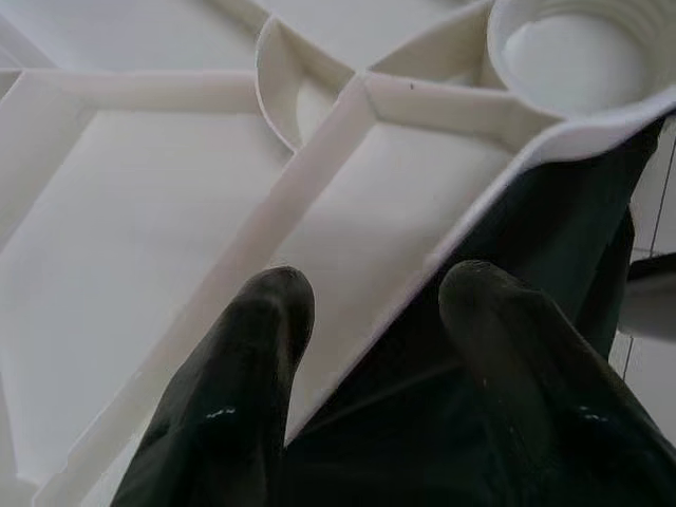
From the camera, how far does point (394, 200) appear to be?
0.141 metres

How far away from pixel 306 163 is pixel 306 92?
2.6 cm

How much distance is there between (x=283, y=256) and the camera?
0.464 feet

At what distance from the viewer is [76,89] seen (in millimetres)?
187

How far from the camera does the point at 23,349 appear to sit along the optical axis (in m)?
0.169

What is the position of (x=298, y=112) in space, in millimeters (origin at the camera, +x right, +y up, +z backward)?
(-14, 47, -146)

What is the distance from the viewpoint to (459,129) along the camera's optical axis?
139 millimetres

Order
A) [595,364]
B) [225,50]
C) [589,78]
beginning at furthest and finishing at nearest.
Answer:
1. [225,50]
2. [589,78]
3. [595,364]

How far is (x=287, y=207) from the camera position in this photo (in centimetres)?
14.4

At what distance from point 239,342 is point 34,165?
0.577ft

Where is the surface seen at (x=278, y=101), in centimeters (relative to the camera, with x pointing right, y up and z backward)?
(-2.0, 5.0, -14.4)

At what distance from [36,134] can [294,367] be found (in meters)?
0.181

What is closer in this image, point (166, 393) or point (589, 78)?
point (166, 393)

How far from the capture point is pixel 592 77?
12.5 centimetres

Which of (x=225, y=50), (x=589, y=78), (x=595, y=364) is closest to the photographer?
(x=595, y=364)

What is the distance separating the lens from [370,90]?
0.428 feet

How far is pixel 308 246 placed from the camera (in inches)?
5.56

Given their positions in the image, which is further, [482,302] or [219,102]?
[219,102]

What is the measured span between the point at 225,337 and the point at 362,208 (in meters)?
0.082

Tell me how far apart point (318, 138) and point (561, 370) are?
9.9 cm

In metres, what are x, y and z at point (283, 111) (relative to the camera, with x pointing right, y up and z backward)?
(-0.019, 0.047, -0.144)

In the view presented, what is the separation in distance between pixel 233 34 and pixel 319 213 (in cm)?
7.9

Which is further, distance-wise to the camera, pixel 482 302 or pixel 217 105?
pixel 217 105
